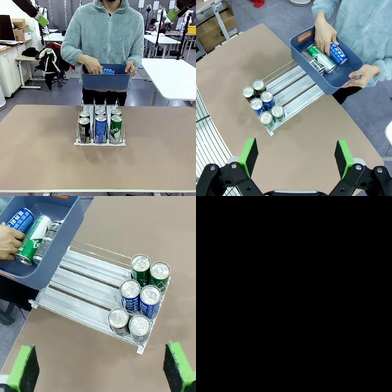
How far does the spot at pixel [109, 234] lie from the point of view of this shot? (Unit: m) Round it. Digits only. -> 0.82
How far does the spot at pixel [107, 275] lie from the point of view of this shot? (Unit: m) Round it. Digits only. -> 0.76
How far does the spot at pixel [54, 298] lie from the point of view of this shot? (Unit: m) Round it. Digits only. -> 0.76
